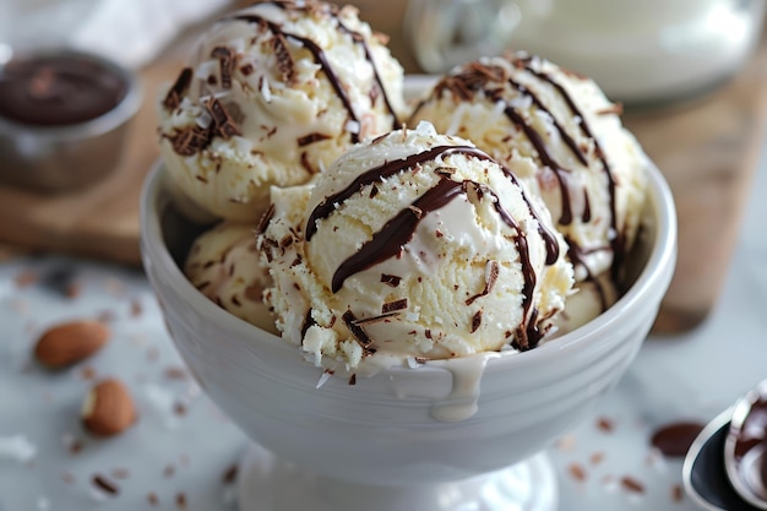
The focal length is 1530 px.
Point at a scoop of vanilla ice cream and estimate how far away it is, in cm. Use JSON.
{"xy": [413, 255], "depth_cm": 28.0}
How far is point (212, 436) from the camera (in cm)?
38.0
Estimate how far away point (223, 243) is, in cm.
32.4
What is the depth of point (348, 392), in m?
0.283
